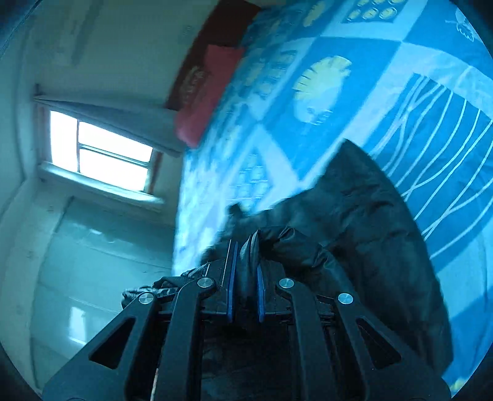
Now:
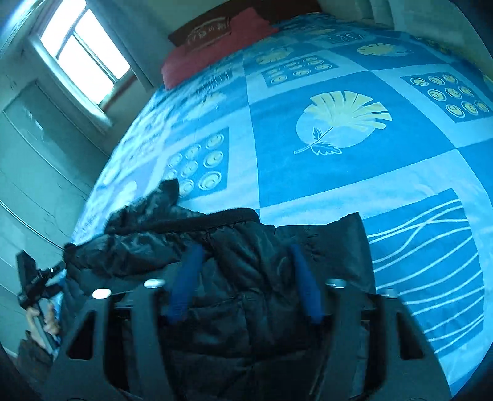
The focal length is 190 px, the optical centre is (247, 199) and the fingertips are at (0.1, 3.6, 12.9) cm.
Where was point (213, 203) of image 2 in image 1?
[270, 199]
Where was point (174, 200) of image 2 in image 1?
[243, 217]
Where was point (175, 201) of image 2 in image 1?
[244, 217]
